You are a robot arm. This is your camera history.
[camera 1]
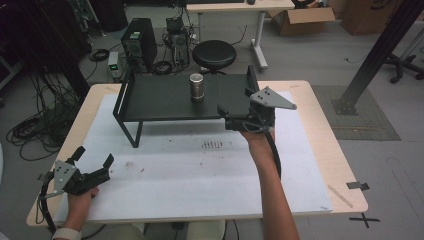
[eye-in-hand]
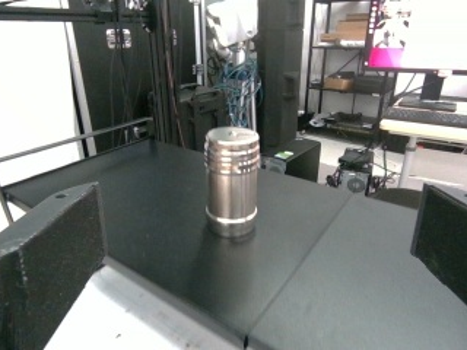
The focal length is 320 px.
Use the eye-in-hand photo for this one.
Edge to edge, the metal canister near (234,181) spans 3.8 cm.
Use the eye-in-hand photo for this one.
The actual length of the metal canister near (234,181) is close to 8.7 cm.
